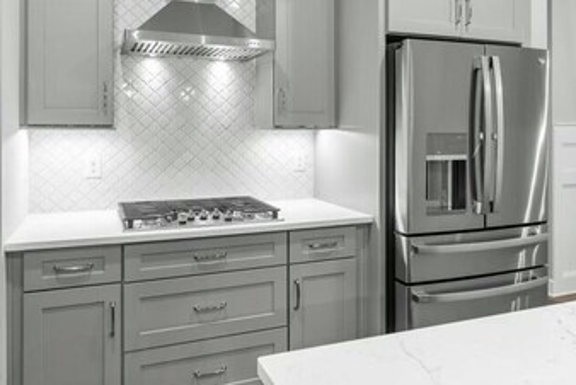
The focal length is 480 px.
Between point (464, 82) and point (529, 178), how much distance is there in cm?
64

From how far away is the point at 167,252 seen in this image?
2179 millimetres

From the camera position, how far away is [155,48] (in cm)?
246

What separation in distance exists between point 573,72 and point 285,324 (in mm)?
3281

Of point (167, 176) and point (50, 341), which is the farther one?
point (167, 176)

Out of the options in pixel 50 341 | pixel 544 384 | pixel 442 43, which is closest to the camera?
pixel 544 384

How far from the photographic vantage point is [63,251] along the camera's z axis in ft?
6.54

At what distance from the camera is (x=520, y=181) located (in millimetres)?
2658

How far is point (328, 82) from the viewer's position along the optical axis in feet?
9.22

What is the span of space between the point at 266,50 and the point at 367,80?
0.56 m

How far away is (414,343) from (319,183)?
7.11 feet

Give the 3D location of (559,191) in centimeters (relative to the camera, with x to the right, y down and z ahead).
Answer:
(213, -4, 400)

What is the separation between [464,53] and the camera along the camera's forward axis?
2.45m

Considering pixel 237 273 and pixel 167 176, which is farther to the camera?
pixel 167 176

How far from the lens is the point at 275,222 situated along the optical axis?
7.84 ft

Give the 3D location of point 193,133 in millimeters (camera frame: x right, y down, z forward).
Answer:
(-571, -360, 2827)

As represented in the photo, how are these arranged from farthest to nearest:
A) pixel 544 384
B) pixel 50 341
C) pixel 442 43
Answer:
pixel 442 43 > pixel 50 341 > pixel 544 384

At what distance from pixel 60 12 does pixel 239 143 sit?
1.26 meters

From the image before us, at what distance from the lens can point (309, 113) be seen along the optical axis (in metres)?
2.78

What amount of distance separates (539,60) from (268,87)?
1474 millimetres

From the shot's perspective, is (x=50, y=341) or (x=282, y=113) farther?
(x=282, y=113)

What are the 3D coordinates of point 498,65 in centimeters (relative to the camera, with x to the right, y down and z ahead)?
(108, -67, 250)

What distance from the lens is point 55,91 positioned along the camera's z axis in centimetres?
215
